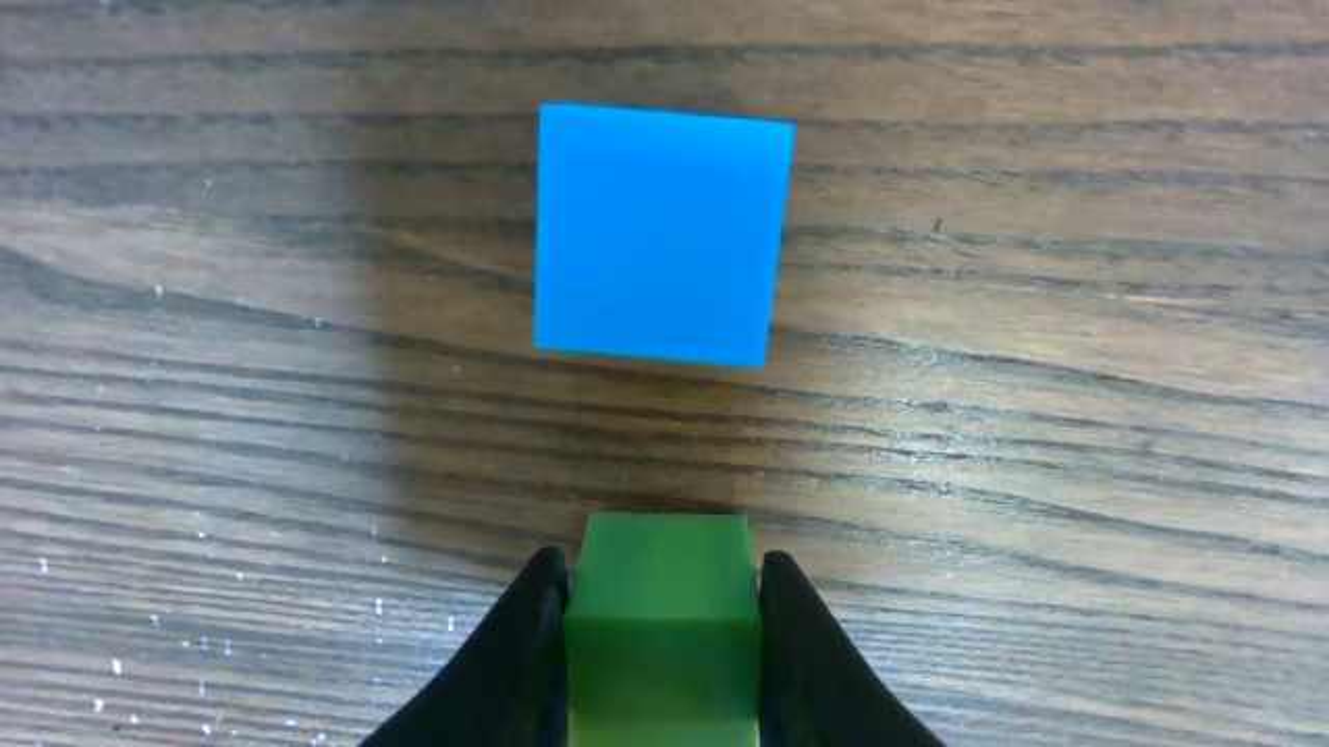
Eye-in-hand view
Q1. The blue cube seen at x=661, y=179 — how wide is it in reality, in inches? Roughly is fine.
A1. I'd say 1 in.

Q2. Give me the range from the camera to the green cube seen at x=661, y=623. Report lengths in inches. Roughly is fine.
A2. Depth: 3 in.

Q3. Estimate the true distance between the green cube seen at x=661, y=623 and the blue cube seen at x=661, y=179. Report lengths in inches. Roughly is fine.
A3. 2 in

